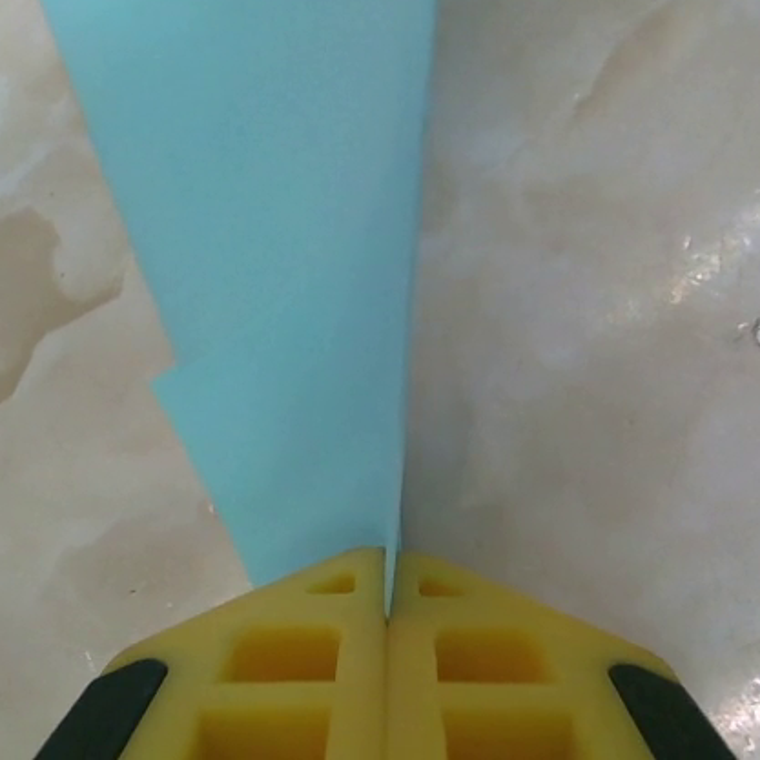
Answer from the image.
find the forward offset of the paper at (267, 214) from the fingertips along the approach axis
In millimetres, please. I'd say 44 millimetres.
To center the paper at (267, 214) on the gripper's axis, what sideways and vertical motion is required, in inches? The gripper should go 0.8 inches left and 1.5 inches up.
